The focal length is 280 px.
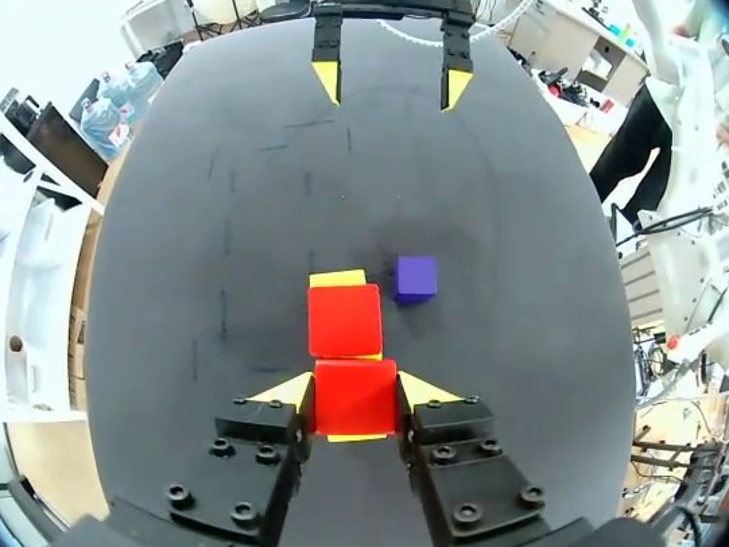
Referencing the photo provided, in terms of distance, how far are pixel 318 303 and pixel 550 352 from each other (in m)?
0.242

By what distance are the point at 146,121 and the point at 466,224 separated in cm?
50.5

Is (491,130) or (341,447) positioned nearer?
(341,447)

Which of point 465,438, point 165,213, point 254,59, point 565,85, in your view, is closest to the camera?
point 465,438

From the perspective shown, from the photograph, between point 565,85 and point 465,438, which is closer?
point 465,438

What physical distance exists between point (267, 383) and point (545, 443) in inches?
10.79

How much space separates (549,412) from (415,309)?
0.585ft

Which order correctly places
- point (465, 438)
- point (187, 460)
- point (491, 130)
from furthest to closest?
point (491, 130)
point (187, 460)
point (465, 438)

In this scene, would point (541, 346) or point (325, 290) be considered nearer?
point (325, 290)

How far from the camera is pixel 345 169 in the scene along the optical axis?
281 mm

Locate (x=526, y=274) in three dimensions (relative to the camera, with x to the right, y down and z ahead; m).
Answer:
(0.163, 0.001, 0.253)

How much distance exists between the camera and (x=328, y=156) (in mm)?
286

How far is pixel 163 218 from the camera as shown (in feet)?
0.855

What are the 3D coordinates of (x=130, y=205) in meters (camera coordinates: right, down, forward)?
(-0.302, -0.087, 0.266)

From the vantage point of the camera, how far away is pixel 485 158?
0.293m

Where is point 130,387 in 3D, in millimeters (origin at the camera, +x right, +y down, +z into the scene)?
(-245, 122, 204)

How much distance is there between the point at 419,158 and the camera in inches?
11.35

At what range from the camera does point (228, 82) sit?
13.09 inches

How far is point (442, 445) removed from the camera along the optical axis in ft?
0.207

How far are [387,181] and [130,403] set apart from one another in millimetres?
365

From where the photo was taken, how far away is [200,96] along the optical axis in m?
0.326

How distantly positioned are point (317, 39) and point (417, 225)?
0.630 feet

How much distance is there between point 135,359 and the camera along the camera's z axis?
214 millimetres
